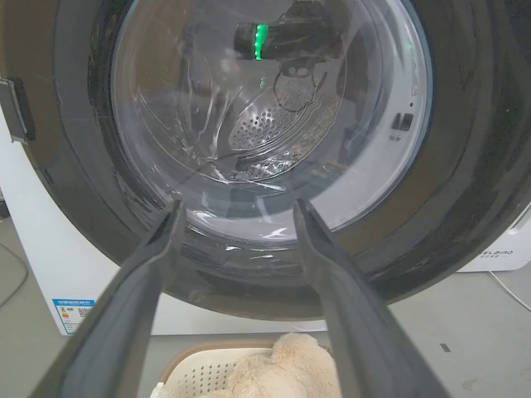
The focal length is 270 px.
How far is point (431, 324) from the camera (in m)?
0.659
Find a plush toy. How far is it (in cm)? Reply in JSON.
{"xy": [292, 373], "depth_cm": 37.6}
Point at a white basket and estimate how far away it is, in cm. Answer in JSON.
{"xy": [199, 369], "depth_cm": 39.8}
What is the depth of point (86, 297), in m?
0.448
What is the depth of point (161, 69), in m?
0.310
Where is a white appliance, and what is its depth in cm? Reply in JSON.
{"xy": [73, 270], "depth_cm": 41.2}
